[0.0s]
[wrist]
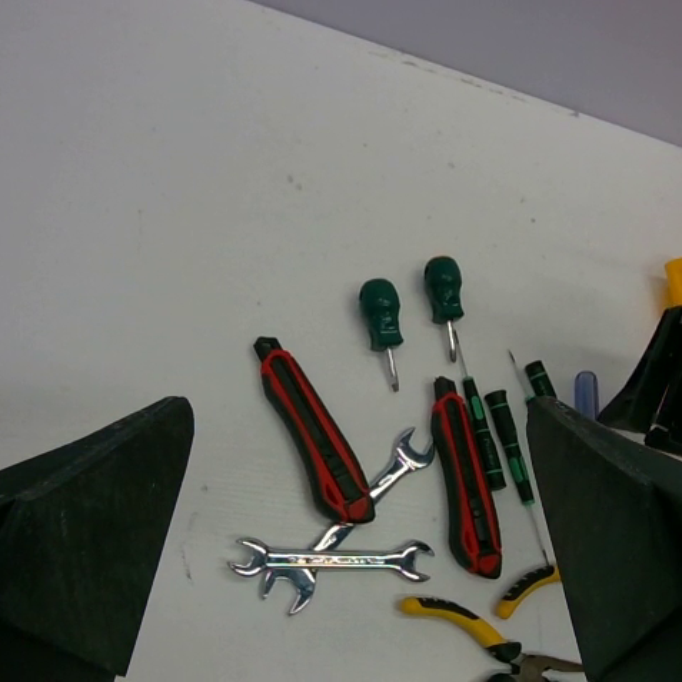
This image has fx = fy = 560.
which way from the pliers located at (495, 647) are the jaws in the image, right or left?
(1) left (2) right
1
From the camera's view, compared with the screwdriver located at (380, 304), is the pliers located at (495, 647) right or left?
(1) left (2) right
2
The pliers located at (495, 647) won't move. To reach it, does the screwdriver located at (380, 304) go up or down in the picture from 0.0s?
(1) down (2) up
1
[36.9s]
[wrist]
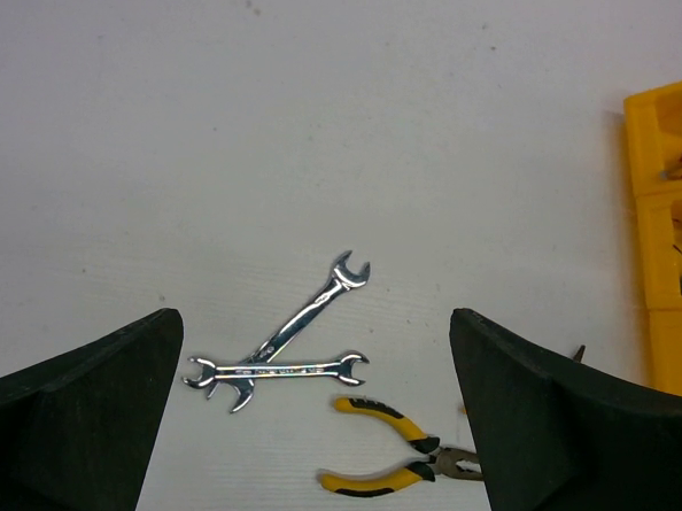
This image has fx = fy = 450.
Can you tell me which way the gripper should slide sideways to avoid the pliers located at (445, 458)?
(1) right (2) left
2
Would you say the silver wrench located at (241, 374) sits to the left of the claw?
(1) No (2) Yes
2
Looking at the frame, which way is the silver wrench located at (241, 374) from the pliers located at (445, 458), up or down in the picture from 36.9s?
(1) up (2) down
1
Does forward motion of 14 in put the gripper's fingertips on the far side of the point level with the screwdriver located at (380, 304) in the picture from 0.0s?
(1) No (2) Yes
2
